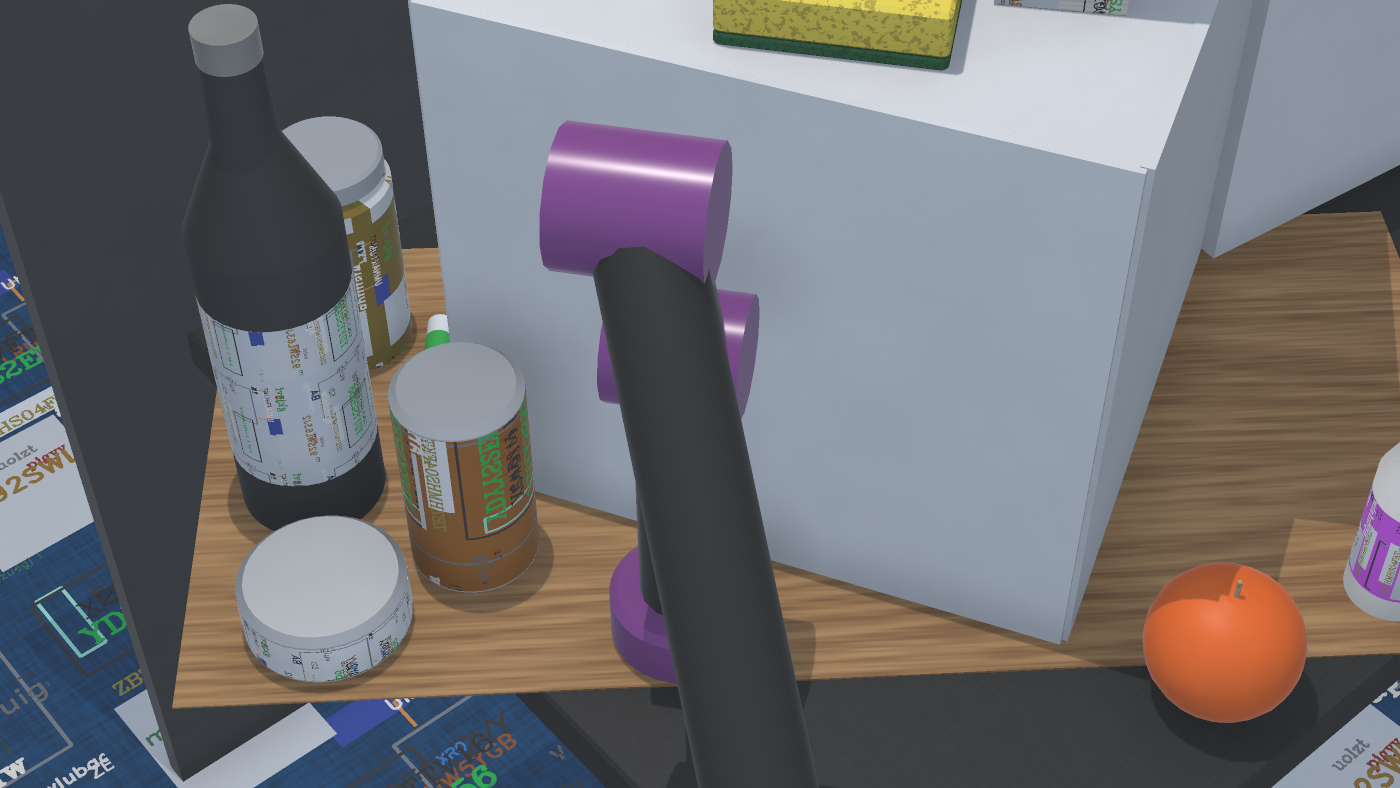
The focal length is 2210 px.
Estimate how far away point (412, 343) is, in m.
1.25
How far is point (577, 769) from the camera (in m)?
1.88
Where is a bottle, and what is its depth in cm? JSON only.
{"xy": [276, 296], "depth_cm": 103.1}
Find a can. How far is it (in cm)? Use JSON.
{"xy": [324, 598], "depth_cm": 108.1}
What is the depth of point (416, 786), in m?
1.87
